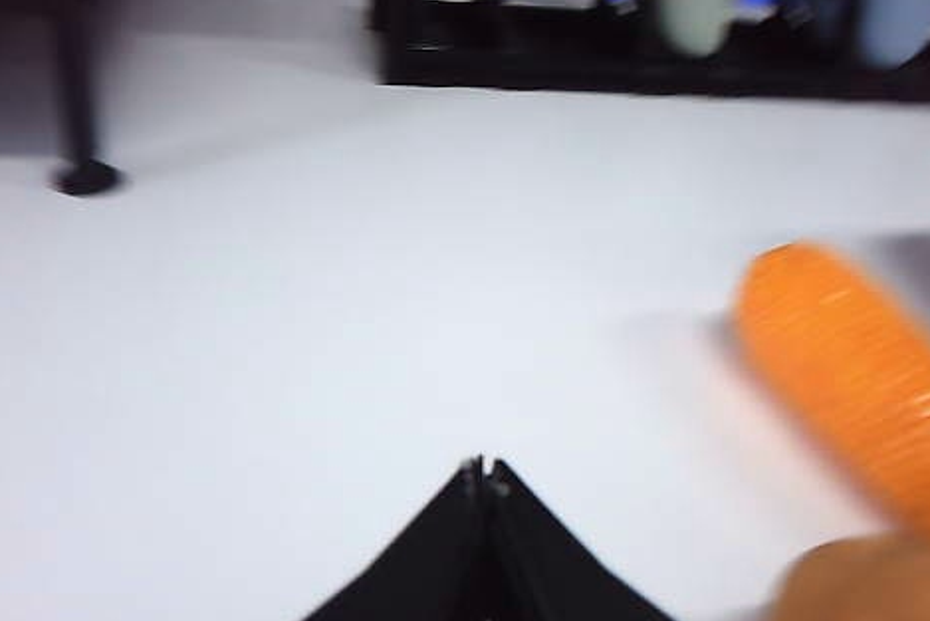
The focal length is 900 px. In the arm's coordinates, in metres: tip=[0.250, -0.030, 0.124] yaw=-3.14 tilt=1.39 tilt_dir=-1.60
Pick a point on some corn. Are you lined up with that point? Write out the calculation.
Corn: at (889, 395)
Going straight down, the gripper lands: below the image
Gap right in the image ≈ 0.138 m
Gap up in the image ≈ 0.130 m
Image right, in the arm's axes = (cos(yaw), sin(yaw)) = (cos(-3.14), sin(-3.14)) = (-1.000, -0.002)
Image up, in the arm's axes = (-sin(yaw), cos(yaw)) = (0.002, -1.000)
Move = gap right * image right + gap up * image up = 0.138 * (-1.000, -0.002) + 0.130 * (0.002, -1.000) = (-0.138, -0.130) m
Target = tip + move = (0.250, -0.030) + (-0.138, -0.130) = (0.112, -0.160) m
Length of the move = sqrt((-0.138)^2 + (-0.130)^2) = 0.190 m
Lined up (within 0.02 m)? 0.190 >= 0.02, so no
